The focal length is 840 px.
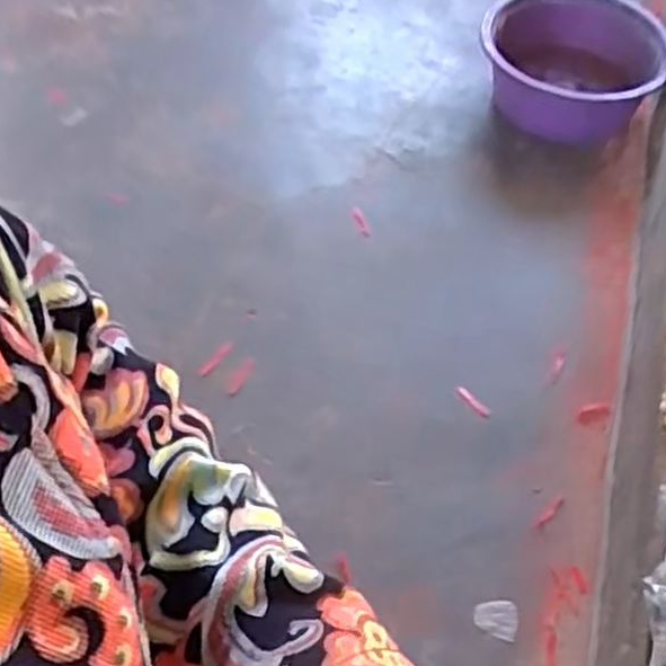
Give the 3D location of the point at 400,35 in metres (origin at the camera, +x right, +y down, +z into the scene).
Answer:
(0.120, -0.510, 1.539)

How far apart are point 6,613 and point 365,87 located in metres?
1.326

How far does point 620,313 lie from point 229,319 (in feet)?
1.648

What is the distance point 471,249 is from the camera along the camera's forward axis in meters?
1.183

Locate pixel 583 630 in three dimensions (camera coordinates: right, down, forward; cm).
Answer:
(26.6, 31.5, 84.6)

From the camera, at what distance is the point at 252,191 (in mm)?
1294

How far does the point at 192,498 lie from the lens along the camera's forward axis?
322 mm

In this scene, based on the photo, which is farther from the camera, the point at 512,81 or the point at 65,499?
the point at 512,81

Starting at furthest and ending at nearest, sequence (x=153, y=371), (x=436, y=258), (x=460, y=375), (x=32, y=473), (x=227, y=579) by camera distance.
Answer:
(x=436, y=258) → (x=460, y=375) → (x=153, y=371) → (x=227, y=579) → (x=32, y=473)

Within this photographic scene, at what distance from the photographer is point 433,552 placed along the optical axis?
88.3cm

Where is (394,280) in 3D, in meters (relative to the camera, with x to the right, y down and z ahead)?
(0.087, -0.071, 1.185)

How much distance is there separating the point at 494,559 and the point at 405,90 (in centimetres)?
83.2

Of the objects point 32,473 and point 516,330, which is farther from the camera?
point 516,330

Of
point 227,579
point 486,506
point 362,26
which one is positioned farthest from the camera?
point 362,26

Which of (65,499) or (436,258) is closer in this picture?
(65,499)

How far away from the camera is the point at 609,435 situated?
38.04 inches

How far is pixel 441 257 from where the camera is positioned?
1190mm

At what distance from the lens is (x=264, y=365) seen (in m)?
1.077

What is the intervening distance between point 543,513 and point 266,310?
1.520 feet

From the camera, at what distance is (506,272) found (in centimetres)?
113.8

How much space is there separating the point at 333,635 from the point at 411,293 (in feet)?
2.920

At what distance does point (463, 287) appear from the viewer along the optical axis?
1.144 meters

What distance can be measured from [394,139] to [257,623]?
1.107 meters
